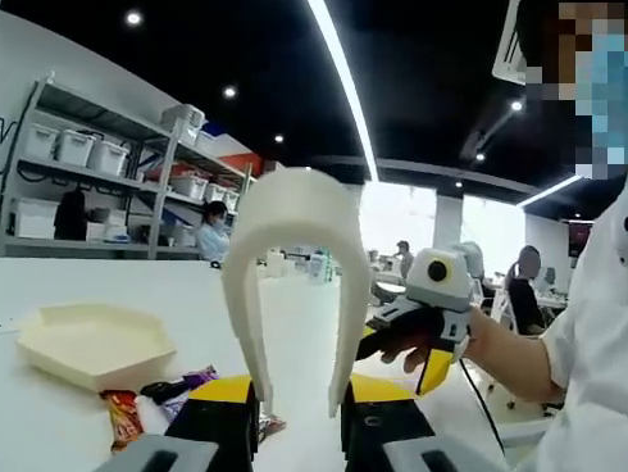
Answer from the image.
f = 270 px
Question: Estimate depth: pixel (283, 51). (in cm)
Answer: about 236.1 cm

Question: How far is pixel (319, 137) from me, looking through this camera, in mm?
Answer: about 4578 mm

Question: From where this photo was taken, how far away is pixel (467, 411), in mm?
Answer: about 244 mm

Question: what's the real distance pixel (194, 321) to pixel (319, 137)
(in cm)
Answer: about 455.4 cm

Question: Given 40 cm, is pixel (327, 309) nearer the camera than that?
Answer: no

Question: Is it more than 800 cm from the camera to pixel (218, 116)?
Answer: no

